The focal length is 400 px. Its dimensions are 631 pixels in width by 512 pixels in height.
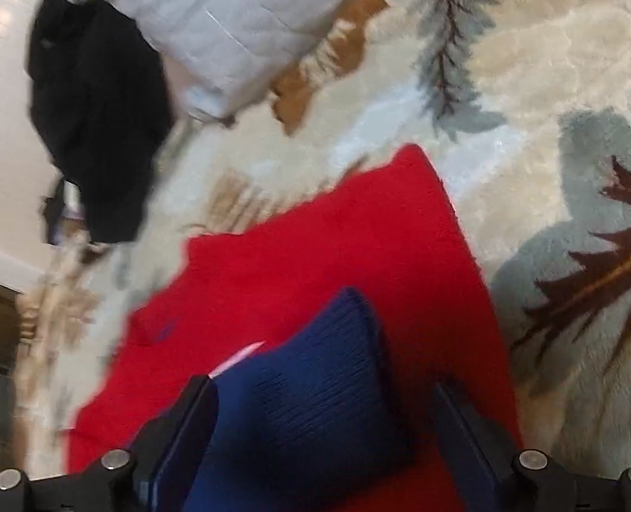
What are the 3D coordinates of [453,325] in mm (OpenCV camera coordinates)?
(47, 23, 126)

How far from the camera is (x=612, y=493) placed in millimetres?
58

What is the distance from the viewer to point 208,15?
0.866ft

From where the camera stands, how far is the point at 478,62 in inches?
6.75

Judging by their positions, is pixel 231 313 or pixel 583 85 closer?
pixel 583 85

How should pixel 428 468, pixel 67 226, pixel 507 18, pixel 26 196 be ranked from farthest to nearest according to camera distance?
1. pixel 26 196
2. pixel 67 226
3. pixel 507 18
4. pixel 428 468

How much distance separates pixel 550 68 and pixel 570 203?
7.0cm

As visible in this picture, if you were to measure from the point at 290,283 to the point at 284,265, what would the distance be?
12 mm

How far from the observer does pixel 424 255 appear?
0.470 feet

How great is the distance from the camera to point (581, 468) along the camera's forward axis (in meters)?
0.085

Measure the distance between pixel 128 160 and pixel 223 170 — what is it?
21.2 centimetres

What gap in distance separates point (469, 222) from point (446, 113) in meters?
0.063

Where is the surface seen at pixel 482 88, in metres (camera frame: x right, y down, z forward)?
(0.079, -0.081, 0.166)

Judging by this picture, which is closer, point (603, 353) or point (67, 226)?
point (603, 353)

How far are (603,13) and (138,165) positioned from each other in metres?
0.487

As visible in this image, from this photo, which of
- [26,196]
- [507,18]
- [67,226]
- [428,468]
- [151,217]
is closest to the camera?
[428,468]

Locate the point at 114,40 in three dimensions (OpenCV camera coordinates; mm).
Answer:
(-251, -274, 396)

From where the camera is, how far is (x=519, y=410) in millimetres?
108

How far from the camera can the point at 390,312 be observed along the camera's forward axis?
143mm

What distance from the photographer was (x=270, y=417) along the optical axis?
0.460 feet

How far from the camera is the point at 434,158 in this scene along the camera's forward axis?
0.173m

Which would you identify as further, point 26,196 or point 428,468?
point 26,196

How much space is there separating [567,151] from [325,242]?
0.113 meters
